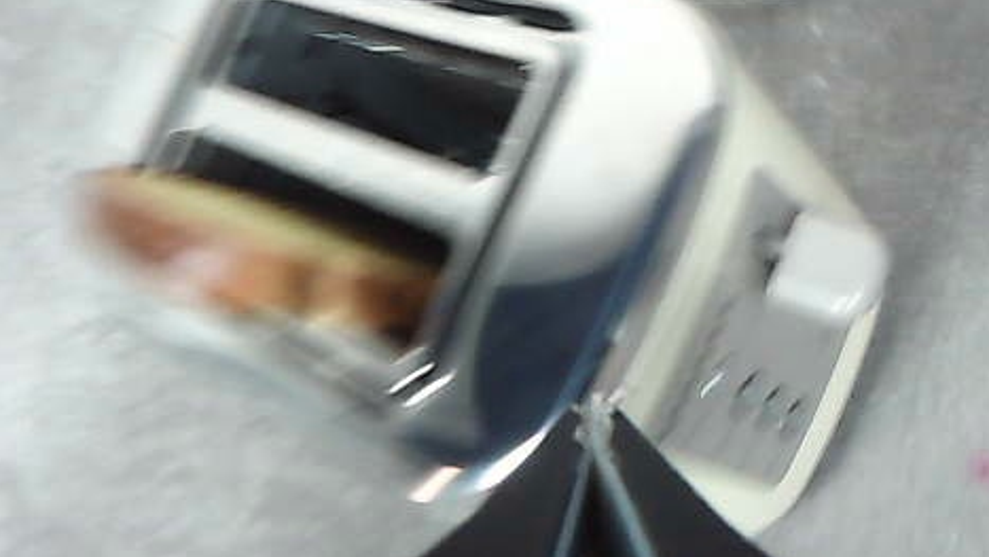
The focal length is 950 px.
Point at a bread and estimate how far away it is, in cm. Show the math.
Position in the image: (242, 255)
Endpoints: (85, 196), (420, 321)
Apparent span = sqrt((420 - 85)**2 + (321 - 196)**2) = 358 px
Physical span ~ 9.5 cm
Distance from the camera = focal length * physical span / apparent span = 950 * 9.5 / 358 = 25.2 cm
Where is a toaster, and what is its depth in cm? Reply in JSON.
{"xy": [534, 119], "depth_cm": 25.9}
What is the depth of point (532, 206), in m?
0.25
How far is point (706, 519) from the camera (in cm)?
9.7
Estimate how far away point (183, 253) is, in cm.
23.9
